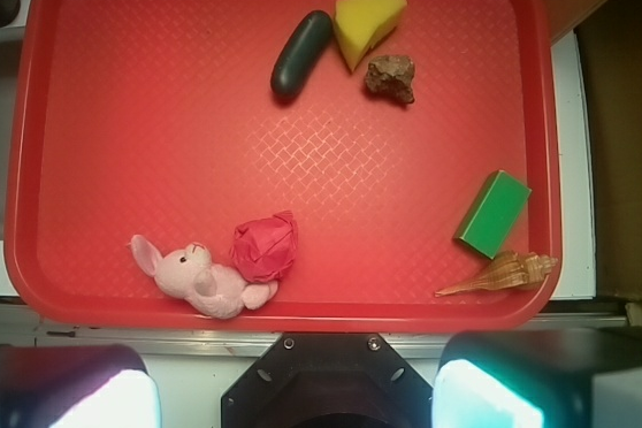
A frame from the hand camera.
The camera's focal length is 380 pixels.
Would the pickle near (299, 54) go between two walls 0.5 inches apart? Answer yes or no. No
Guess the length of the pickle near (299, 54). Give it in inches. About 2.9 inches, I think.
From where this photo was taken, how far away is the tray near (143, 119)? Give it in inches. 11.4 inches, roughly.
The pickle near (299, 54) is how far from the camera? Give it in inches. I'd say 10.8 inches.
